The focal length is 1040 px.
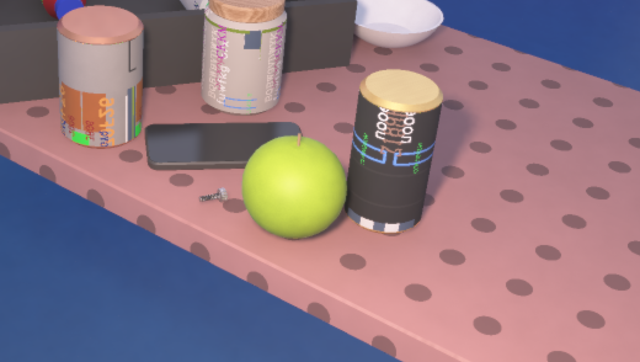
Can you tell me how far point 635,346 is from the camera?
0.773 meters

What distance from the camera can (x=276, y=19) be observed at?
3.146ft

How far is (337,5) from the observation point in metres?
1.064

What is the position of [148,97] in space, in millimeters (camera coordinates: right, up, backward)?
(-168, 81, -1010)

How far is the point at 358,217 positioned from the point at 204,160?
0.151 m

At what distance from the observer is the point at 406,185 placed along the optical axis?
2.725 ft

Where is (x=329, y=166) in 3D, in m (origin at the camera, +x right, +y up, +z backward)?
(0.007, 0.011, -0.807)

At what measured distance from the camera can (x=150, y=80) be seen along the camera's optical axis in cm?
102.4

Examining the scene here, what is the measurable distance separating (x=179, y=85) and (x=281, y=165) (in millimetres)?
279

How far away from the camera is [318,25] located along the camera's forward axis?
3.503 ft

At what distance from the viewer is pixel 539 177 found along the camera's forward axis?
37.70 inches

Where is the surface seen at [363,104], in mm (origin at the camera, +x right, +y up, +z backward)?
(34, 60, -809)

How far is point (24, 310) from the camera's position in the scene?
2102 millimetres

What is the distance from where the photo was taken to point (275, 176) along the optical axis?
31.28 inches
